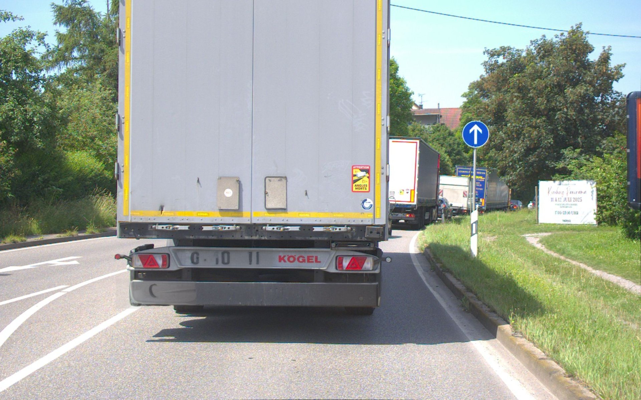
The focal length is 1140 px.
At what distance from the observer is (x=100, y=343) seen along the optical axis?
10973 millimetres

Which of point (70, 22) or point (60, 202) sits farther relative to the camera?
point (70, 22)

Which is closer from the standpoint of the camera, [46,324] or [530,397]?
[530,397]

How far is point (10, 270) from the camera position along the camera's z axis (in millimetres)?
19488

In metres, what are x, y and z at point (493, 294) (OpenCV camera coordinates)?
(2.18, 1.22, 14.24)

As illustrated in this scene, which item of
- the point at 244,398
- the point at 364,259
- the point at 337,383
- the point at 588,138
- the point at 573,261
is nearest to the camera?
the point at 244,398

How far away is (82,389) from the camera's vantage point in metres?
8.49

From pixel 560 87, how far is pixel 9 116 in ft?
92.3

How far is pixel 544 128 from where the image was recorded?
173 ft

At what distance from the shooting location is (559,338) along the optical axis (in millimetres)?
9882

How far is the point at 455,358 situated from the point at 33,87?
2462 cm

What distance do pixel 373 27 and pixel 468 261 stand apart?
33.3 feet

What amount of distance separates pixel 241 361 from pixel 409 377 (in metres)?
1.60

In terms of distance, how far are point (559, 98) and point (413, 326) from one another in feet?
133

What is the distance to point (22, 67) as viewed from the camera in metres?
31.4

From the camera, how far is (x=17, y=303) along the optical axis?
14.4 m

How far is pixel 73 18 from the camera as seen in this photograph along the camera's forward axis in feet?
184

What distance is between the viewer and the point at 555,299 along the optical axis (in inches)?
550

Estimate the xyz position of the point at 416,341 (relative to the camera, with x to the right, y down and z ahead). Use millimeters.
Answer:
(958, 1413, 11132)

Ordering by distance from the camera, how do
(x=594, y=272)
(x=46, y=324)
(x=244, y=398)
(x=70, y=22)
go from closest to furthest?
(x=244, y=398) → (x=46, y=324) → (x=594, y=272) → (x=70, y=22)

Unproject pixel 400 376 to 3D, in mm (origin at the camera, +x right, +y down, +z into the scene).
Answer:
(656, 1436, 9161)

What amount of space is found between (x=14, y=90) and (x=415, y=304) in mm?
20452

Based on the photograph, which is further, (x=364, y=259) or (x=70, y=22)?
(x=70, y=22)
